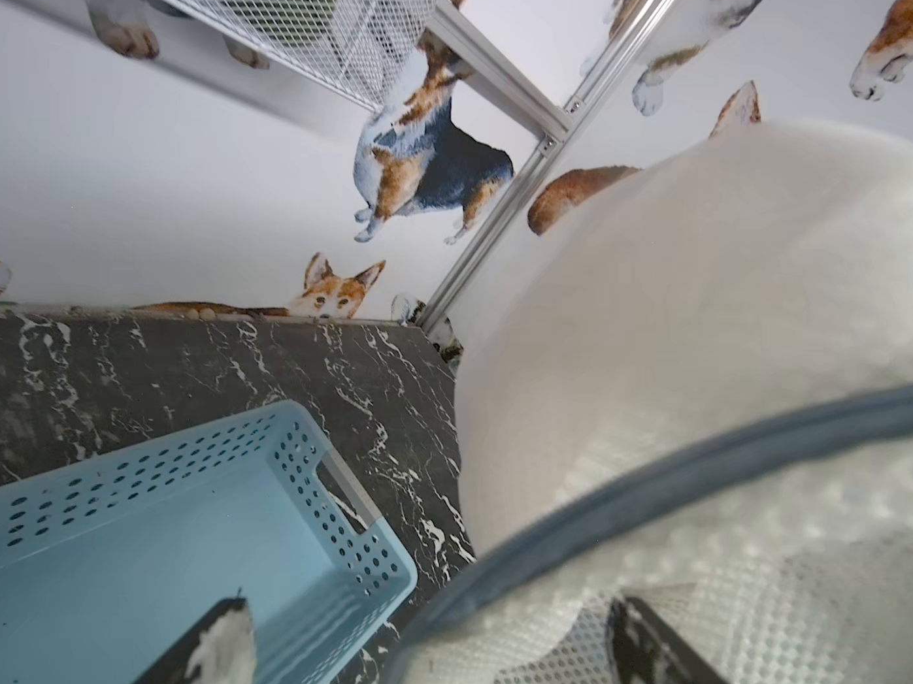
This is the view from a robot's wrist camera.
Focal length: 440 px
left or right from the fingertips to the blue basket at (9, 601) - Left
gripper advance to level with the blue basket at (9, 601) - 133 mm
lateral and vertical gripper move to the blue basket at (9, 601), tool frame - 281 mm to the left, then 170 mm down
